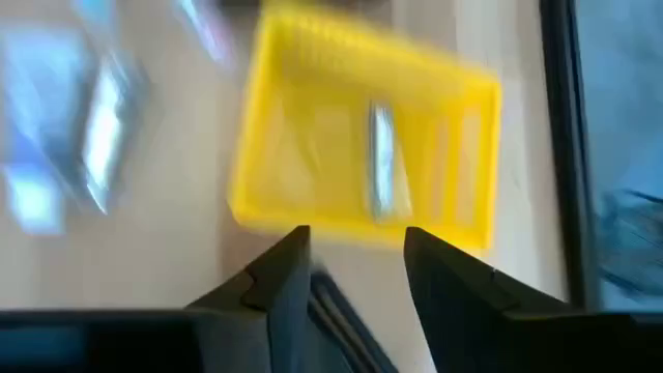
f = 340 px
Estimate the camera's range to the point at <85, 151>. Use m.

0.18

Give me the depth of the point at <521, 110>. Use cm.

29

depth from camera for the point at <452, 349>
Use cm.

7

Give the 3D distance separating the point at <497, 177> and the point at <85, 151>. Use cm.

29

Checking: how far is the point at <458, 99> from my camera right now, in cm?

23

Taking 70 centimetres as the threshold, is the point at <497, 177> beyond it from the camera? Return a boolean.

False

